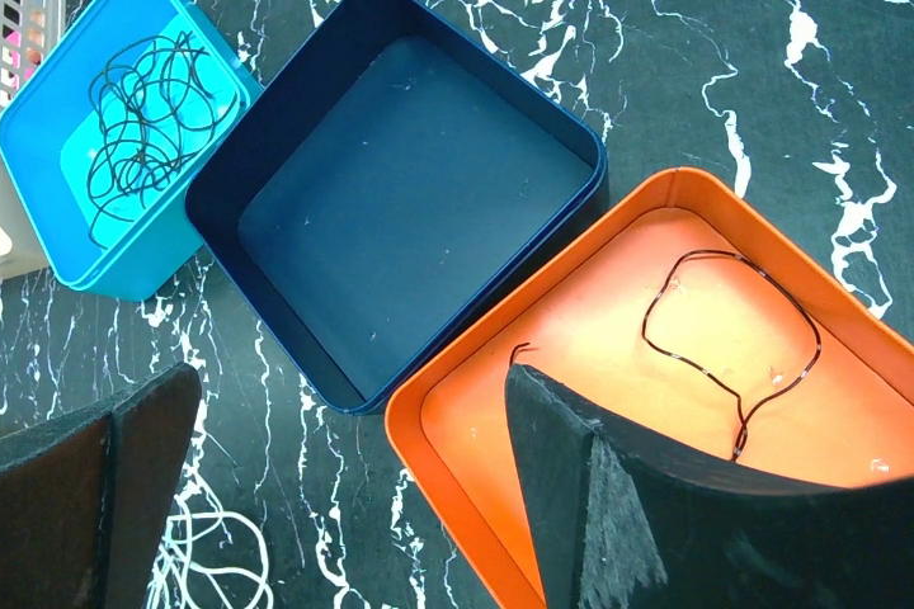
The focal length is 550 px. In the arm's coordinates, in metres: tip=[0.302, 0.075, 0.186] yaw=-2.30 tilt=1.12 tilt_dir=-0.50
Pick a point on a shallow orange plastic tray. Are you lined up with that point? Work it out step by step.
Shallow orange plastic tray: at (833, 432)
Where the gripper would land, going straight down: (492, 396)
Gap right in the picture ≈ 0.150 m
Gap up in the picture ≈ -0.020 m
Picture right, in the arm's axes = (cos(yaw), sin(yaw)) = (cos(-2.30), sin(-2.30)) = (-0.666, -0.746)
Picture up, in the arm's axes = (-sin(yaw), cos(yaw)) = (0.746, -0.666)
Move = gap right × picture right + gap up × picture up = 0.150 × (-0.666, -0.746) + (-0.020) × (0.746, -0.666) = (-0.115, -0.099) m
New position = tip + move = (0.302, 0.075) + (-0.115, -0.099) = (0.187, -0.024) m
Distance to move = √((-0.115)² + (-0.099)²) = 0.152 m
Lined up (within 0.02 m)? 0.152 ≥ 0.02, so no
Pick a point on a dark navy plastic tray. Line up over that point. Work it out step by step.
Dark navy plastic tray: at (400, 183)
Where the gripper would land, going straight down: (492, 396)
Gap right in the picture ≈ -0.049 m
Gap up in the picture ≈ 0.133 m
Picture right, in the arm's axes = (cos(yaw), sin(yaw)) = (cos(-2.30), sin(-2.30)) = (-0.666, -0.746)
Picture up, in the arm's axes = (-sin(yaw), cos(yaw)) = (0.746, -0.666)
Move = gap right × picture right + gap up × picture up = -0.049 × (-0.666, -0.746) + 0.133 × (0.746, -0.666) = (0.132, -0.052) m
New position = tip + move = (0.302, 0.075) + (0.132, -0.052) = (0.434, 0.023) m
Distance to move = √(0.132² + (-0.052)²) = 0.142 m
Already lined up (within 0.02 m)? 0.142 ≥ 0.02, so no
